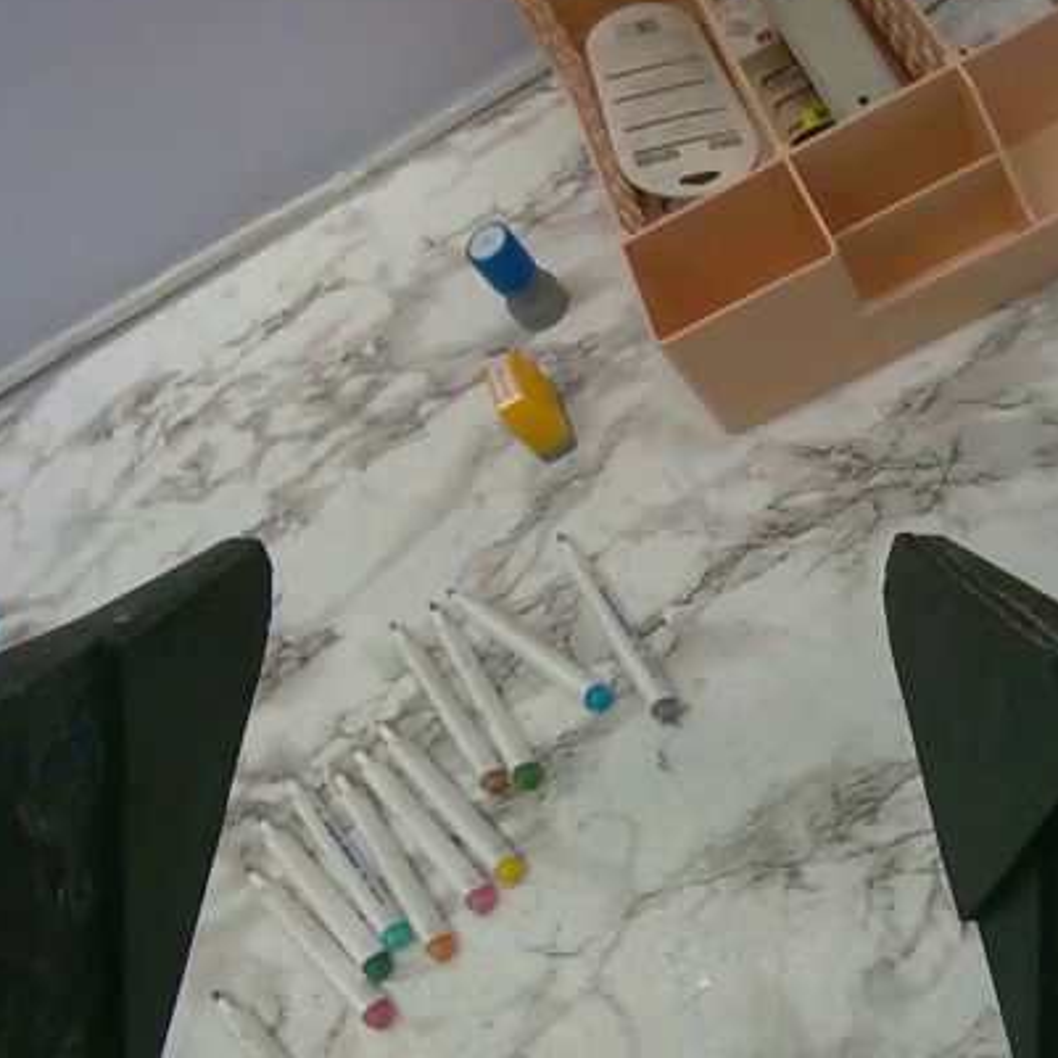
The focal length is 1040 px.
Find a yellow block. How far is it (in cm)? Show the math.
Position in the image: (523, 397)
Edges: (504, 355), (554, 456)
Span in pixels = √((554 - 504)² + (456 - 355)²) = 113 px
Real span ≈ 5.8 cm
Depth = focal length × real span / span in pixels = 1040 × 5.8 / 113 = 53.4 cm
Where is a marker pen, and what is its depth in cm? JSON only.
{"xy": [558, 668], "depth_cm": 47.4}
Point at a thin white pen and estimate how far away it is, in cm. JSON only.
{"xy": [441, 695], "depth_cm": 49.7}
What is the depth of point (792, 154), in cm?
44.6
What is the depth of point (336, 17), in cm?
67.0
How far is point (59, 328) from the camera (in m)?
0.81
